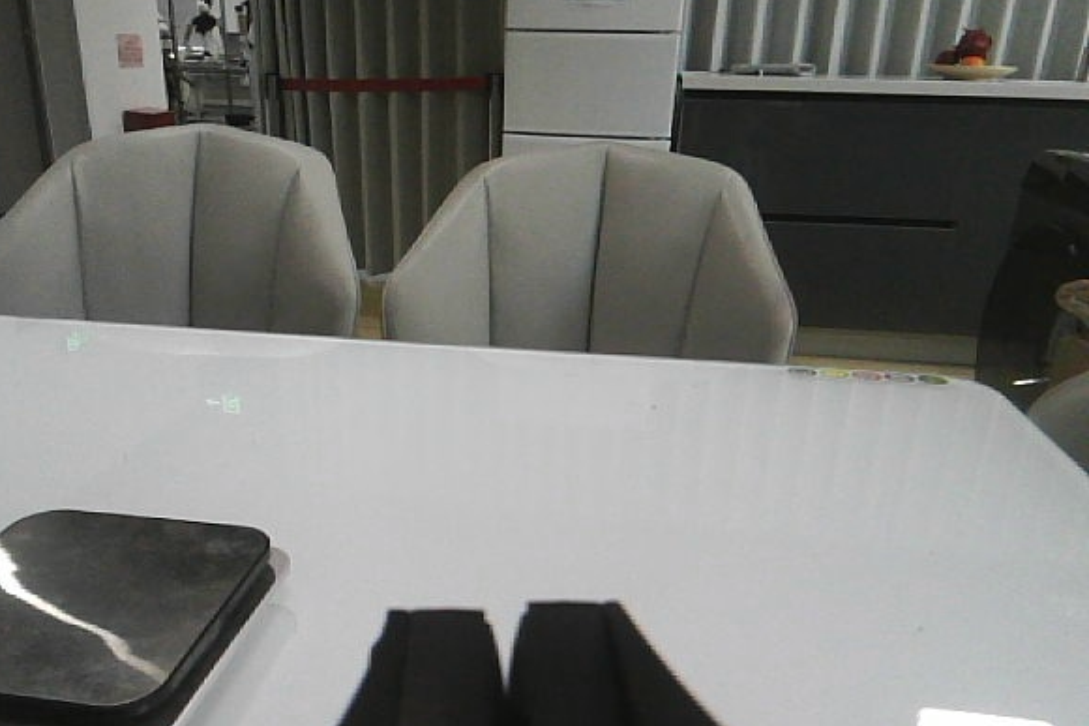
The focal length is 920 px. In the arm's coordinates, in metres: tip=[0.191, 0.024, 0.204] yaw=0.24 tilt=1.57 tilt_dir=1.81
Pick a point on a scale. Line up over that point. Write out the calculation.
Scale: at (68, 606)
Spot straight below the gripper: (507, 676)
Error right in the image ~ -0.190 m
Error up in the image ~ 0.255 m
Image right, in the arm's axes = (cos(yaw), sin(yaw)) = (cos(0.24), sin(0.24)) = (0.971, 0.238)
Image up, in the arm's axes = (-sin(yaw), cos(yaw)) = (-0.238, 0.971)
Move = error right * image right + error up * image up = -0.190 * (0.971, 0.238) + 0.255 * (-0.238, 0.971) = (-0.245, 0.202) m
New position = tip + move = (0.191, 0.024) + (-0.245, 0.202) = (-0.054, 0.226) m
Distance to move = sqrt((-0.245)**2 + 0.202**2) = 0.318 m
Lined up to begin with (within 0.02 m)? 0.318 >= 0.02, so no
